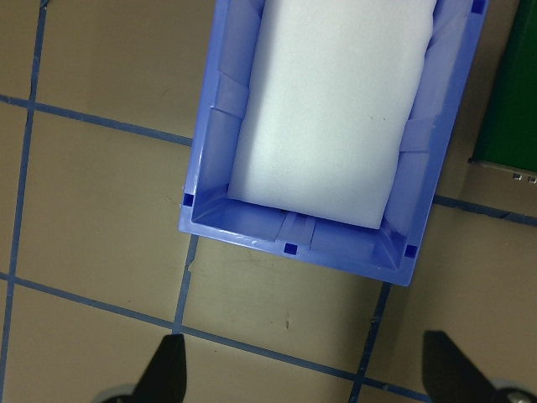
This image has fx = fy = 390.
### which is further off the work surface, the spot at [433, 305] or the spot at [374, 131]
The spot at [374, 131] is higher.

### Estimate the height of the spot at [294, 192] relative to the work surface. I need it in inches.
Its height is 1.2 inches.

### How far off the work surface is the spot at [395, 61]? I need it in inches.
Its height is 1.1 inches.

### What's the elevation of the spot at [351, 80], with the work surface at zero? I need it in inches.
It's 1.1 inches up.

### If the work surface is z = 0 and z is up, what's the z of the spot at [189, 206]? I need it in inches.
It's 5.3 inches up.

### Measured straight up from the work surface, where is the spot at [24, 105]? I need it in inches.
Its height is 0.0 inches.

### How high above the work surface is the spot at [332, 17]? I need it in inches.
Its height is 1.1 inches.

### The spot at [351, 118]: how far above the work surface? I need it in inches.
It's 1.1 inches up.

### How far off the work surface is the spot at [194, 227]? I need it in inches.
It's 5.4 inches up.

